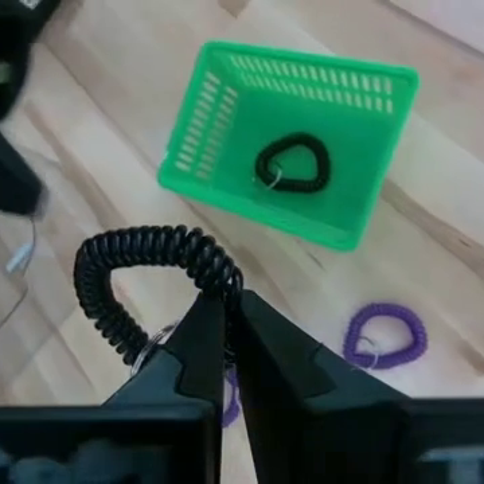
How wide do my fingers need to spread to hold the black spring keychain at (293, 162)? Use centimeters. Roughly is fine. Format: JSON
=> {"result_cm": 5}
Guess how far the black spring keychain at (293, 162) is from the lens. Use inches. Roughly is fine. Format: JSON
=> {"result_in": 13}
